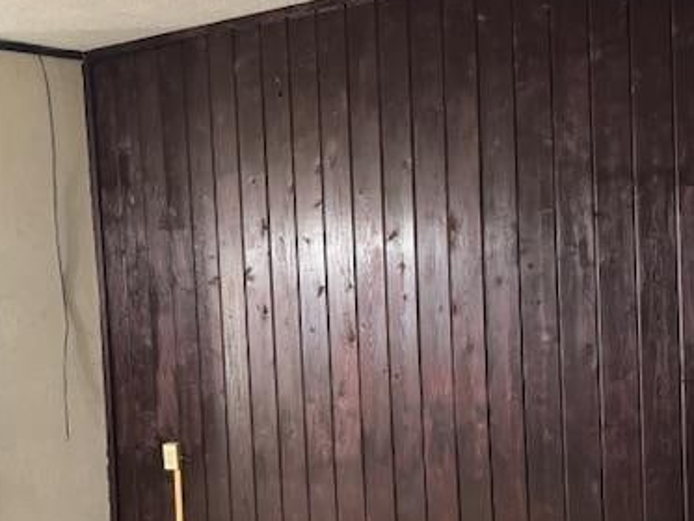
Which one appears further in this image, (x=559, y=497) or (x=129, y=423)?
(x=129, y=423)

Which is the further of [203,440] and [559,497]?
[203,440]

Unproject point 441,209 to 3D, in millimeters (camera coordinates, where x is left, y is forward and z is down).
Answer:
(-317, 3208, -170)

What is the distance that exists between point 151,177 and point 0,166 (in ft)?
1.96

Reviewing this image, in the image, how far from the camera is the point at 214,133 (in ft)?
11.8

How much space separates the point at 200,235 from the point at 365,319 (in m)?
0.77

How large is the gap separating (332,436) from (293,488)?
0.27 m

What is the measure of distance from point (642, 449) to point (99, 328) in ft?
7.09

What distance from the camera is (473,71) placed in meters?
3.17

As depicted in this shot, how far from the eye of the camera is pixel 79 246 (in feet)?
12.3

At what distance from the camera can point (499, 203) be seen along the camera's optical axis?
3.13 m

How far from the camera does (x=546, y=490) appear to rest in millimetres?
3072

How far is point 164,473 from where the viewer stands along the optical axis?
371 cm

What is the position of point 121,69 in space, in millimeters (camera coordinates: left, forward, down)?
(921, 3781, -778)

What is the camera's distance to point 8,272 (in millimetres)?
3382

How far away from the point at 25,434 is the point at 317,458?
1118 mm

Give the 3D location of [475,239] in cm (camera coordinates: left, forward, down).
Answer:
(-42, 316, -7)

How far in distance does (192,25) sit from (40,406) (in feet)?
5.17

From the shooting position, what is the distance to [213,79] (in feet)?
11.8

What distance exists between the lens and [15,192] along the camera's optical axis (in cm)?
344

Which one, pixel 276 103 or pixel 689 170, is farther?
pixel 276 103
